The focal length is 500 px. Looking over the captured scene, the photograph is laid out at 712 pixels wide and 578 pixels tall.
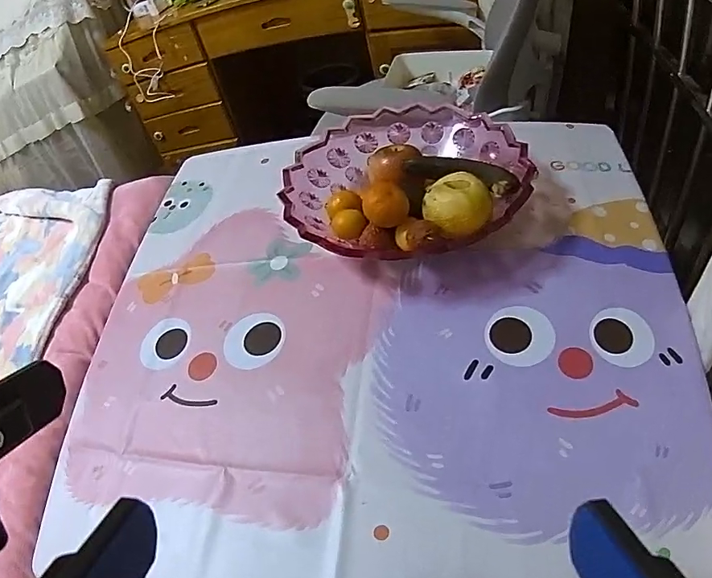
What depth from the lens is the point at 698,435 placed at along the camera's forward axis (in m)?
0.336

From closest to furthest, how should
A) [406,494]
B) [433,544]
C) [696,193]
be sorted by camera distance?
[433,544]
[406,494]
[696,193]

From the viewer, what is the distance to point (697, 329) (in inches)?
15.37

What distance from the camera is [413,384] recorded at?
42.7 cm

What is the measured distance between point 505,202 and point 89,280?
0.746 m

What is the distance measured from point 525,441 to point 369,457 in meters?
0.131

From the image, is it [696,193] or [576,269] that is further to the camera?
[696,193]

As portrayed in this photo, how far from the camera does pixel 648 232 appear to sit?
0.487 metres

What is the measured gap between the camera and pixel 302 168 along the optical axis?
0.569 m

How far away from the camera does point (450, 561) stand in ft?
1.059

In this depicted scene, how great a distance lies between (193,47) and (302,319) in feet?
4.025

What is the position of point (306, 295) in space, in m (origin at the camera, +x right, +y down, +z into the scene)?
(-0.052, 0.006, 0.519)

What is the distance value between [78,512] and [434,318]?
16.18 inches

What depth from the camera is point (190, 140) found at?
5.312 ft

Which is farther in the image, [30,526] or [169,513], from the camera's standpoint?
[30,526]

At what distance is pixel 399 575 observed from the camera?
0.323 m

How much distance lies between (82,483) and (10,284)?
697mm

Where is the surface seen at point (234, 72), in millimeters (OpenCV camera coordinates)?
(-403, -738, 1515)

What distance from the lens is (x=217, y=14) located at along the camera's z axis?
49.15 inches

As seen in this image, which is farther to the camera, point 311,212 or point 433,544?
point 311,212

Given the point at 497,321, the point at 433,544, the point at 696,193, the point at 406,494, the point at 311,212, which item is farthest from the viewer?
the point at 696,193

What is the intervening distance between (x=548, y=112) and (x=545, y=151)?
45.5 centimetres

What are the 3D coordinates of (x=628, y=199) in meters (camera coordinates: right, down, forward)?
(0.325, -0.118, 0.525)
